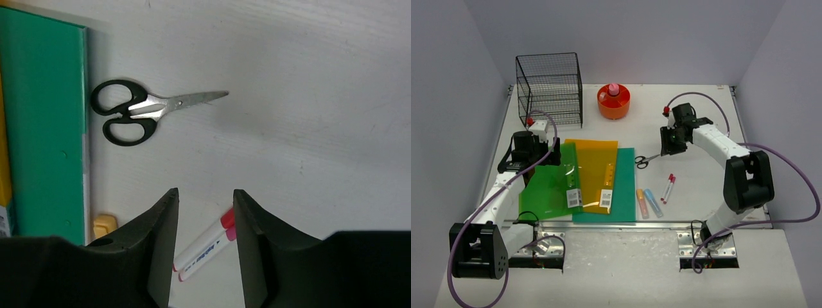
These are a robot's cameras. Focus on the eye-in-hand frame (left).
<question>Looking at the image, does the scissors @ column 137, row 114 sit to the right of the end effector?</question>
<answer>No.</answer>
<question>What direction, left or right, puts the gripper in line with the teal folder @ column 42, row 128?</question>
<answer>Left.</answer>
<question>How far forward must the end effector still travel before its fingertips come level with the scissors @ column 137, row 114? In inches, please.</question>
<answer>About 3.5 in.</answer>
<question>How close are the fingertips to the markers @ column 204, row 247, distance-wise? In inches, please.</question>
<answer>About 5.3 in.</answer>
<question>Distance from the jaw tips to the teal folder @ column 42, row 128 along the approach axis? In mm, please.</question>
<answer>About 91 mm.</answer>
